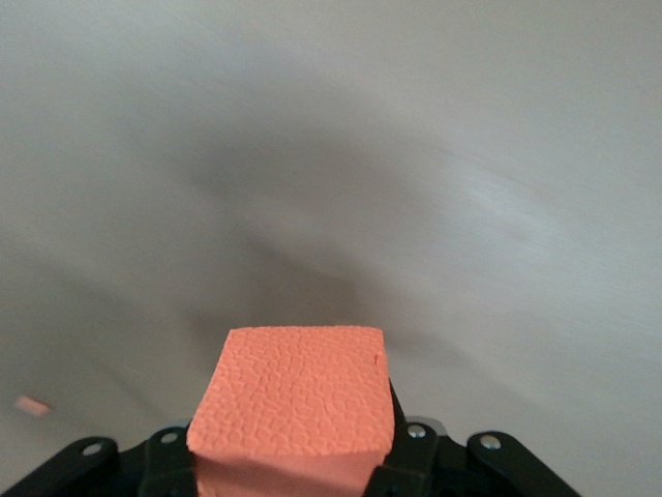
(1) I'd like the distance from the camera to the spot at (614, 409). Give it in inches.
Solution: 8 in.
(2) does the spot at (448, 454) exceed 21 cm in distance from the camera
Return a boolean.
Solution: false
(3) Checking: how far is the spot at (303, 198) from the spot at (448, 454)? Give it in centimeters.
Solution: 13 cm
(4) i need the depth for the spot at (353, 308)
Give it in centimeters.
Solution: Roughly 21 cm.
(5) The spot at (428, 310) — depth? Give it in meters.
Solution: Estimated at 0.20 m.
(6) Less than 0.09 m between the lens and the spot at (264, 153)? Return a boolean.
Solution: false
